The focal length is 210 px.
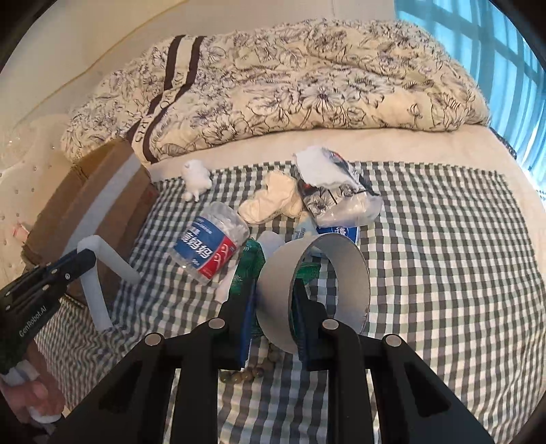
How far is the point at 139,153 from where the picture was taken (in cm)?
49.4

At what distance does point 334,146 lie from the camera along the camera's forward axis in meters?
0.355

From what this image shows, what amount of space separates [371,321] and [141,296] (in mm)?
292

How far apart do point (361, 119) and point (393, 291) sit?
0.325 meters

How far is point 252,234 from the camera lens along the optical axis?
0.906ft

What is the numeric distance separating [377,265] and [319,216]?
84 mm

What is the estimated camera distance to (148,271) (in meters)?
0.275

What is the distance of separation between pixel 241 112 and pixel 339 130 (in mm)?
205

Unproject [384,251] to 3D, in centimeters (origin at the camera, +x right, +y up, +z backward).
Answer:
(12.7, -2.5, -21.4)

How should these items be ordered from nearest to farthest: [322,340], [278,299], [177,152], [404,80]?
[322,340] < [278,299] < [404,80] < [177,152]

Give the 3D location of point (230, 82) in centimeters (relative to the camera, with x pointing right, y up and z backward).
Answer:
(-13.7, 47.5, -54.9)

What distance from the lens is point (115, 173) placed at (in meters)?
0.268

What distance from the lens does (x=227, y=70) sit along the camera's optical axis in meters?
0.567

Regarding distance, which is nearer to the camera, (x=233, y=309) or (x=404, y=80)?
(x=233, y=309)

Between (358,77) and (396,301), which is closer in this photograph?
(396,301)

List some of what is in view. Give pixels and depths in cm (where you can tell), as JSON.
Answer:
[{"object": "grey tape roll", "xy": [317, 283]}, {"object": "blue label", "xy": [208, 248], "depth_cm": 21.9}, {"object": "green packet", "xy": [251, 263]}]

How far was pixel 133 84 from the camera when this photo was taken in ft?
1.817

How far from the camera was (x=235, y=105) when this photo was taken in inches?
15.66
